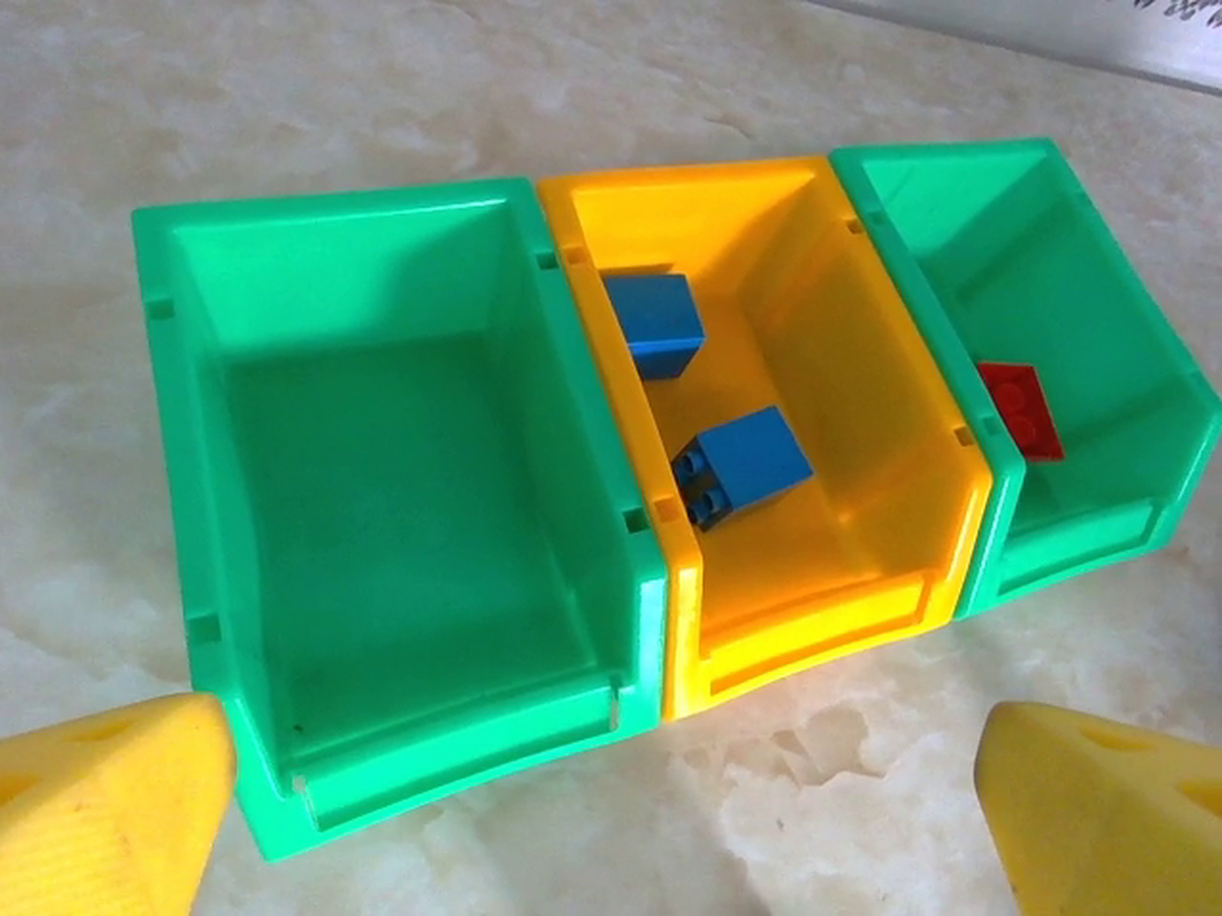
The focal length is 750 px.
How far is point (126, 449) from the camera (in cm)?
26.3
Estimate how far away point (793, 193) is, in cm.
29.0
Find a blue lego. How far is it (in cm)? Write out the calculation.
Position in the image: (739, 462)
Endpoints: (716, 425), (755, 502)
Size in pixels = sqrt((755 - 716)^2 + (502 - 425)^2) = 86 px
Actual size ≈ 3.2 cm
Depth = focal length * actual size / size in pixels = 750 * 3.2 / 86 = 27.9 cm
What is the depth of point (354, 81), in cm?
34.9
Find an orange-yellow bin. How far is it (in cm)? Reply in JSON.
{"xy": [846, 563], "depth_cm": 30.5}
